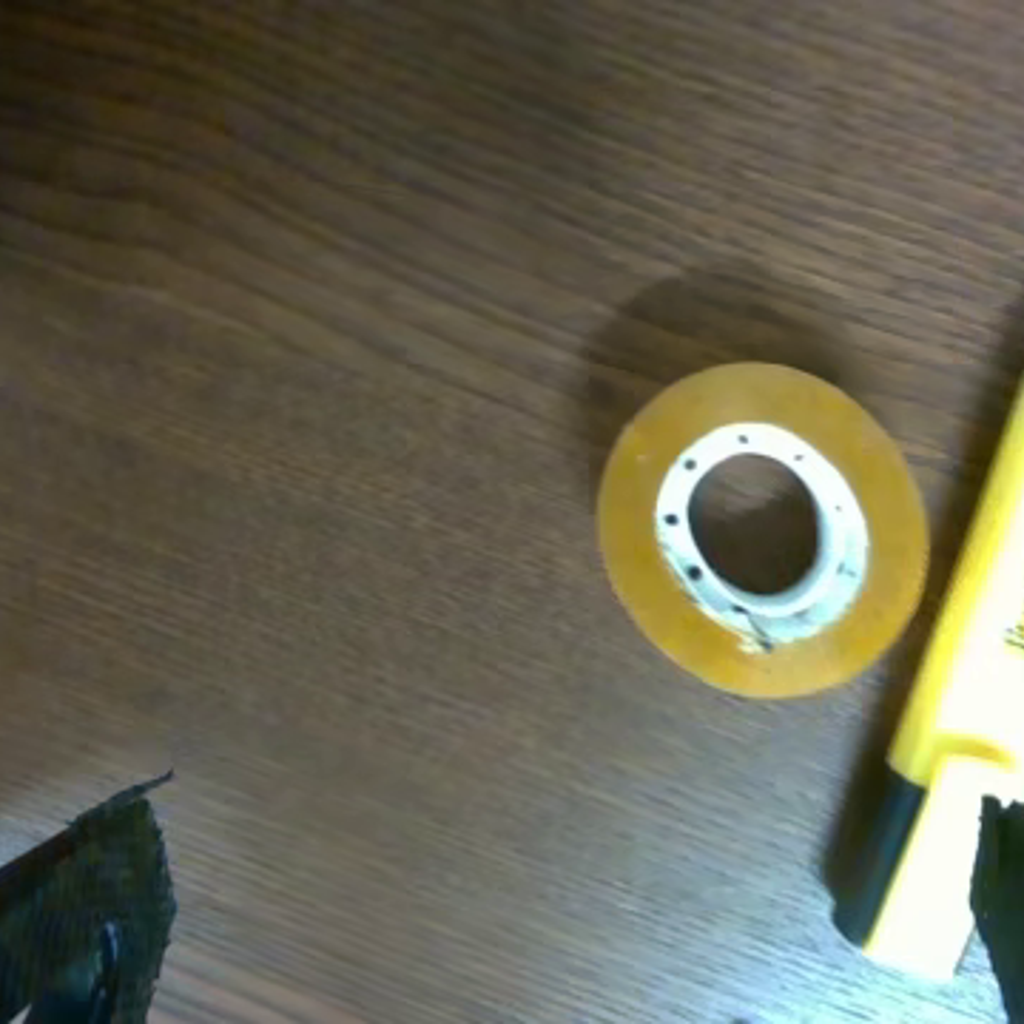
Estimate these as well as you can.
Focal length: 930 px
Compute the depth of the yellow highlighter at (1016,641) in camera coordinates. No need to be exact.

159 mm

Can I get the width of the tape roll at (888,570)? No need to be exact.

59 mm

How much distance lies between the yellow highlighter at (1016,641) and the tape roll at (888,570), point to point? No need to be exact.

27 mm

